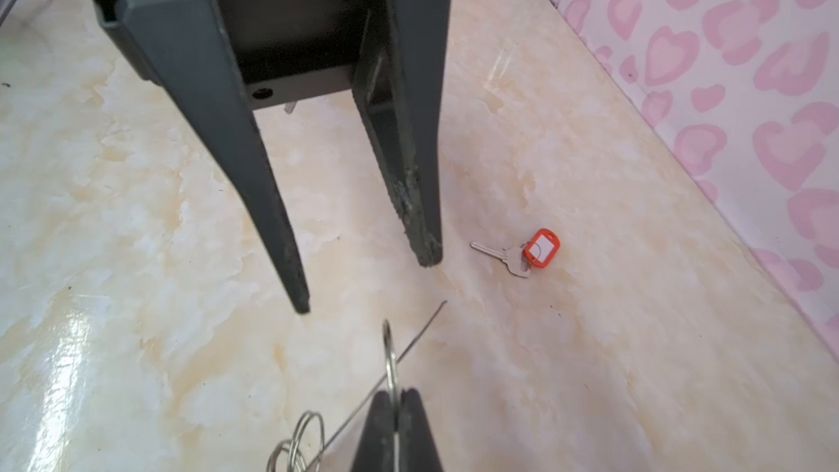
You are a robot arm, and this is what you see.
Tell me whether the jaws would still fall short of the orange-tagged key seen at column 545, row 244 once pushed 40 centimeters along their axis.
A. No
B. Yes

A

Sideways, where's the silver key seen at column 511, row 256 compared to the fingertips?
A. right 10 centimeters
B. left 10 centimeters

A

How far left/right must the TCP travel to sit in line with the orange-tagged key seen at column 545, row 244?
A. left 14 centimeters
B. right 14 centimeters

B

